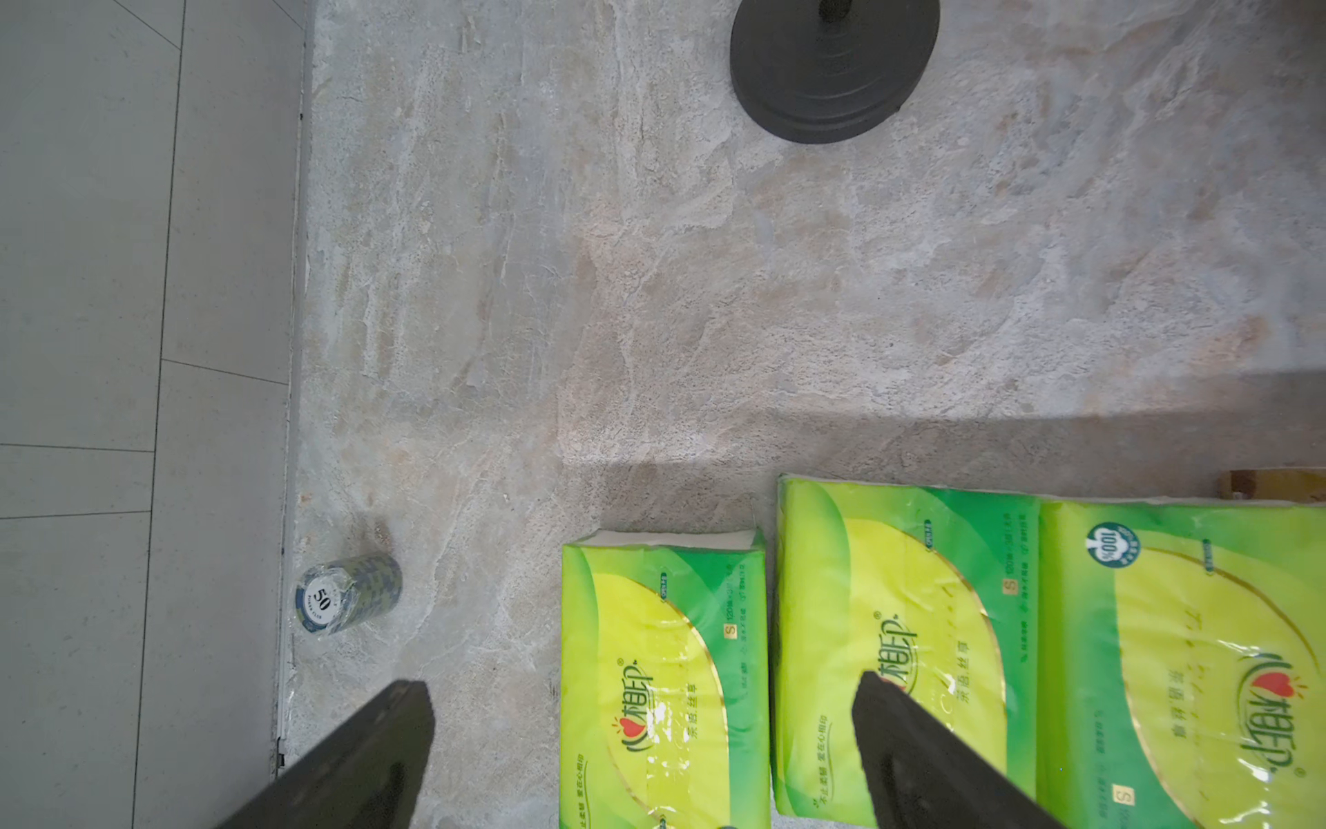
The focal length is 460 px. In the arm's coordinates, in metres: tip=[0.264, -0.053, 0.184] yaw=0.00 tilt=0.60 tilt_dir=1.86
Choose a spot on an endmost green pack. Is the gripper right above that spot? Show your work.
Endmost green pack: at (665, 640)
Where the gripper would land: (692, 586)
Offset right in the image ≈ -0.012 m
Offset up in the image ≈ -0.022 m
Image right, in the arm's axes = (cos(yaw), sin(yaw)) = (cos(0.00), sin(0.00)) = (1.000, 0.000)
Image up, in the arm's axes = (-sin(yaw), cos(yaw)) = (0.000, 1.000)
Move = offset right · image right + offset up · image up = -0.012 · (1.000, 0.000) + (-0.022) · (0.000, 1.000) = (-0.012, -0.022) m
Target = tip + move = (0.264, -0.053) + (-0.012, -0.022) = (0.252, -0.075) m
Length of the move = √((-0.012)² + (-0.022)²) = 0.025 m
Lined up (within 0.02 m)? 0.025 ≥ 0.02, so no
